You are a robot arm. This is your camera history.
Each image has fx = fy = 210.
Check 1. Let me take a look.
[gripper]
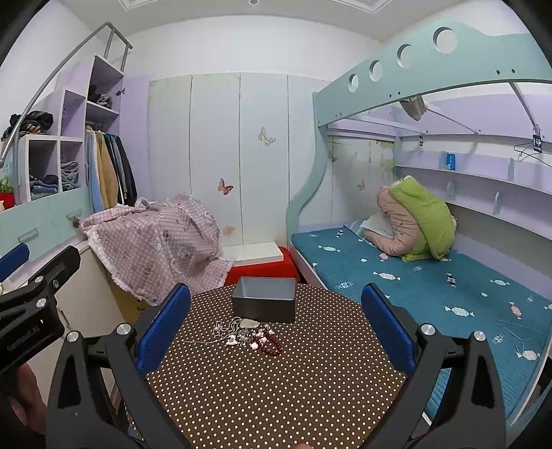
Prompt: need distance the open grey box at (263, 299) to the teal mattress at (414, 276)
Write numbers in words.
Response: forty-one inches

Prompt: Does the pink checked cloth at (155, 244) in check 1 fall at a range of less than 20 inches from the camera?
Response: no

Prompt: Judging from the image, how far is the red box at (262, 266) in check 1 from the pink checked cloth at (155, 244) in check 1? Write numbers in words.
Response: thirty-one inches

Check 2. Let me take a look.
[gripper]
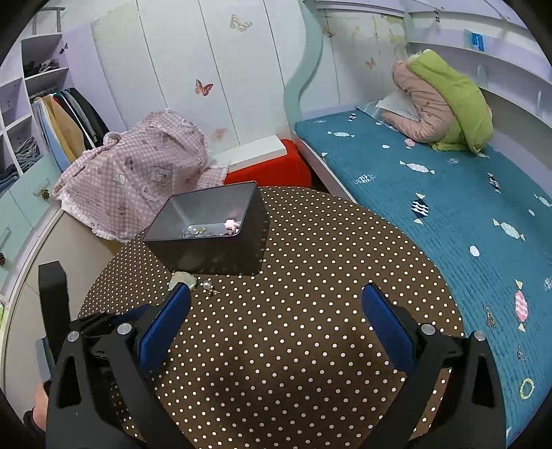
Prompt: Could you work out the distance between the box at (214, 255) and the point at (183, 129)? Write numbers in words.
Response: forty-two inches

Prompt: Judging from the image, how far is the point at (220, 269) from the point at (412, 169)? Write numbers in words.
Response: thirty-five inches

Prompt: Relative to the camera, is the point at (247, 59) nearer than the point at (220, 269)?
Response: no

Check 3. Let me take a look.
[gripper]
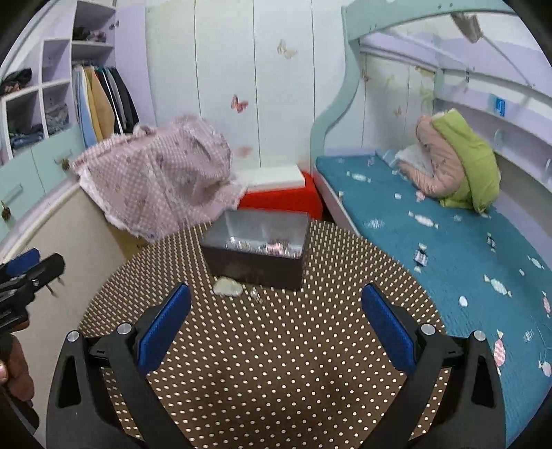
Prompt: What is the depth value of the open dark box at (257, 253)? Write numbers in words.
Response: ten inches

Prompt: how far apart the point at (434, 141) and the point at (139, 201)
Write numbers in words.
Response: sixty-two inches

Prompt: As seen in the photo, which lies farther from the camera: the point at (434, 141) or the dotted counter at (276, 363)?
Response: the point at (434, 141)

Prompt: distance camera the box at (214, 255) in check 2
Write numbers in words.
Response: nine inches

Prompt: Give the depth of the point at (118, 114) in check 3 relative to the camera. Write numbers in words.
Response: thirty-six inches

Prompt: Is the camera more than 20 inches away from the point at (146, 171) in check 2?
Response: yes

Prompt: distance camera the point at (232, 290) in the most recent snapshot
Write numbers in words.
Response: eleven inches

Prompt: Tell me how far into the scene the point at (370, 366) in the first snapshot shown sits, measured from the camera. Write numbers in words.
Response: twelve inches

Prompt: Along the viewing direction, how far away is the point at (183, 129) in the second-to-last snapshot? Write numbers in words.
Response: forty inches

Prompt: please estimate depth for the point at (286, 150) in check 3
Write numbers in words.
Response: fifty-nine inches

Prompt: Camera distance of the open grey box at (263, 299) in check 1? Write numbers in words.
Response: seventeen inches

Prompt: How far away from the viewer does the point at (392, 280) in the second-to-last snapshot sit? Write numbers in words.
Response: eight inches

